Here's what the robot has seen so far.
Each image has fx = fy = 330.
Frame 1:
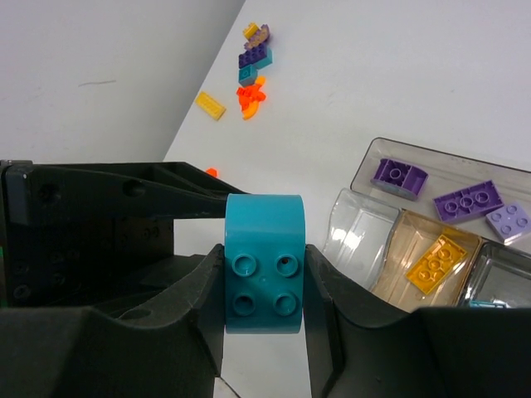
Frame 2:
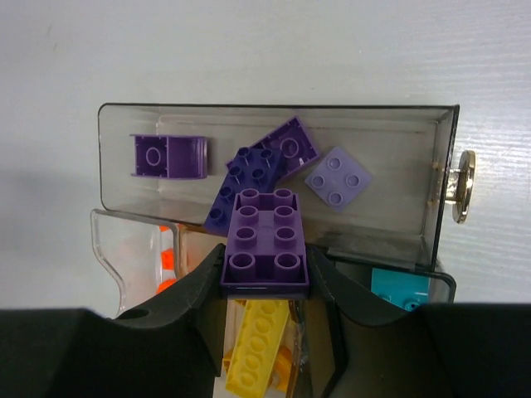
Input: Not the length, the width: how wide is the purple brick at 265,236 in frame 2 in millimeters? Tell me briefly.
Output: The width of the purple brick at 265,236 in frame 2 is 32 mm.
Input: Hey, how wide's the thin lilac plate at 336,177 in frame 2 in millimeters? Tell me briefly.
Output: The thin lilac plate at 336,177 in frame 2 measures 31 mm across.
